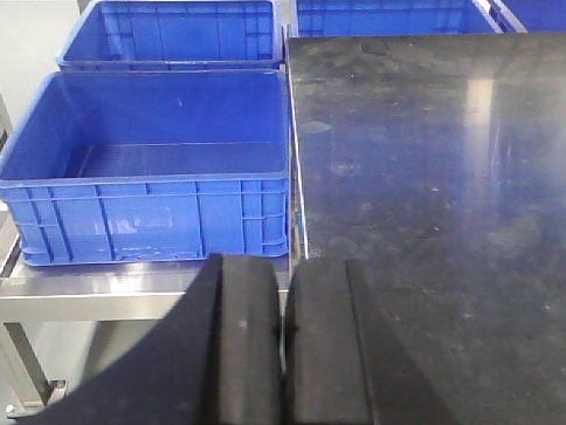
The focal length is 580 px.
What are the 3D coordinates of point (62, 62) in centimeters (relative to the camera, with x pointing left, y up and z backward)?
(40.4, 27.4, -103.5)

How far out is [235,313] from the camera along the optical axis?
10.2cm

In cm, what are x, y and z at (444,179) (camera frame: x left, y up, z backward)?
(-11.7, 2.4, -42.1)

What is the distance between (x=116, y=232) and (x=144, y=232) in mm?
41

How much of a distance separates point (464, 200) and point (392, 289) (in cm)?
10.0

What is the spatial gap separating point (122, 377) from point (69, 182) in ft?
2.539

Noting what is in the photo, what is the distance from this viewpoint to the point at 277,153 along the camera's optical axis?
1123mm

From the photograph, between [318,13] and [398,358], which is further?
[318,13]

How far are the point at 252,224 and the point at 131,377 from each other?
0.795 m

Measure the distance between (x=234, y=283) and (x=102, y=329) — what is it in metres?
1.233

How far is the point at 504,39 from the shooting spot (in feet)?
1.932

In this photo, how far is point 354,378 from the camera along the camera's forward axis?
0.276ft

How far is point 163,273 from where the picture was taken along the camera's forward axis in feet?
2.919

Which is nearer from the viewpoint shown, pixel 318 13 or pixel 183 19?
pixel 318 13

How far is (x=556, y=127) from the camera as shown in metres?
0.472

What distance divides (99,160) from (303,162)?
0.762 m

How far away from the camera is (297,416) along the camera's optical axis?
0.079 m

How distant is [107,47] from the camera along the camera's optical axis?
4.326ft

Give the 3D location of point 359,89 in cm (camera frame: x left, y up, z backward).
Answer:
(-6.9, 11.1, -51.6)

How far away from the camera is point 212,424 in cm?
7.9

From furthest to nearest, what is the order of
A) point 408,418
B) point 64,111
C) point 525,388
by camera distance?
point 64,111 → point 525,388 → point 408,418

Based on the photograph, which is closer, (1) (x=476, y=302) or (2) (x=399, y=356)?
(2) (x=399, y=356)

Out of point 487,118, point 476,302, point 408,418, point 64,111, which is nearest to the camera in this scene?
point 408,418
